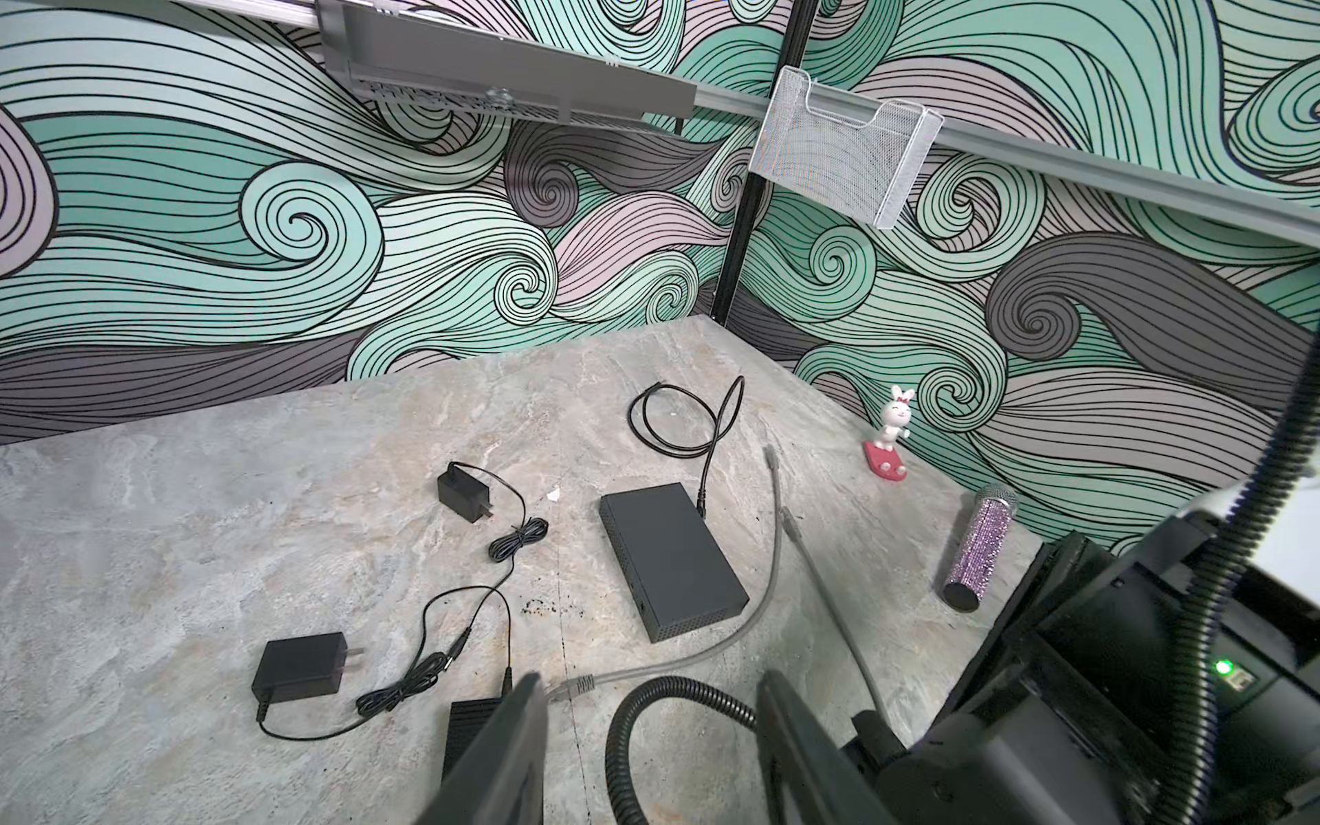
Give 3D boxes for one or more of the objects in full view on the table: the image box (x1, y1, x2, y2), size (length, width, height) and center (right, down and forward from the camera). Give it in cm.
- black power adapter: [252, 632, 347, 705], [5.1, 3.6, 2.5], [-26.6, 18.2, 33.7] cm
- black cable: [257, 461, 549, 742], [23.8, 14.8, 1.9], [-18.2, 16.5, 39.5] cm
- black power adapter: [437, 462, 492, 522], [5.7, 2.5, 3.5], [-20.6, 8.8, 48.6] cm

